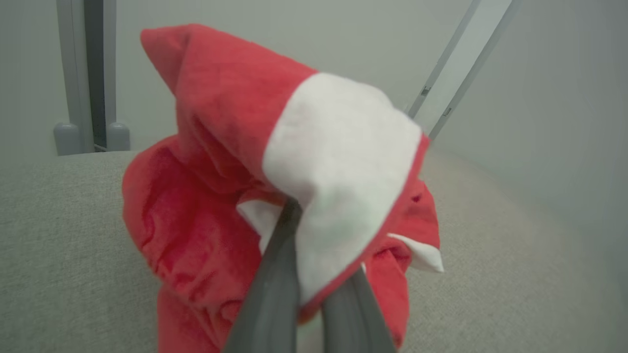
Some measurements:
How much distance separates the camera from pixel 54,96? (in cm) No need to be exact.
~39 cm
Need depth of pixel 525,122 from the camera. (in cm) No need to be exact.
~75 cm
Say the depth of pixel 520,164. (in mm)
~752 mm
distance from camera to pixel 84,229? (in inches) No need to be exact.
~7 in
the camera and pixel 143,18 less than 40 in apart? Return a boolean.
True
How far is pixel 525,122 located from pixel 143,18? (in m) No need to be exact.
~1.04 m
